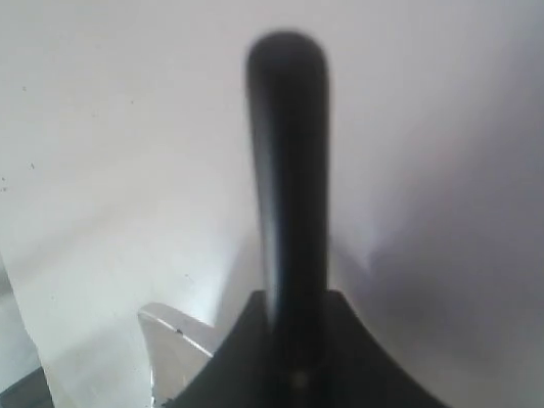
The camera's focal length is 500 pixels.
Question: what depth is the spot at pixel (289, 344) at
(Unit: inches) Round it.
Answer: 4

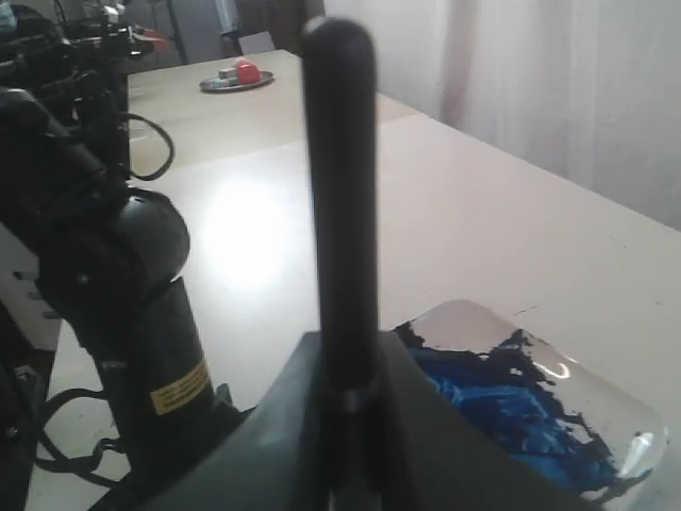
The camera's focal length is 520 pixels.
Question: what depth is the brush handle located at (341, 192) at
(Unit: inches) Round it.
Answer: 3

